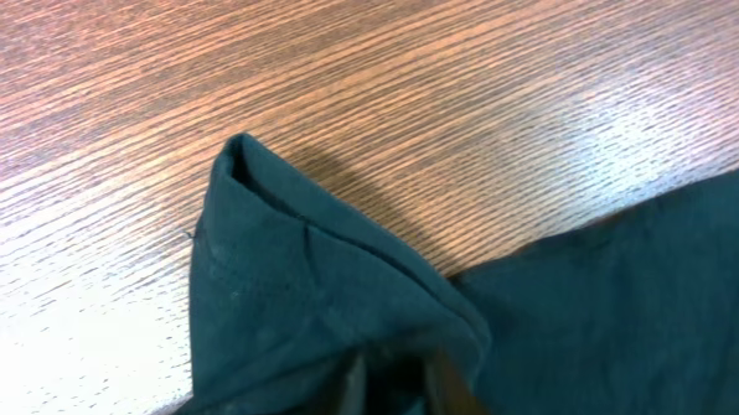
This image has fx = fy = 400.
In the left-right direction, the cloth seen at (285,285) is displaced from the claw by 3.2 centimetres to the left.
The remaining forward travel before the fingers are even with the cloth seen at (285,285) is 2.7 centimetres.
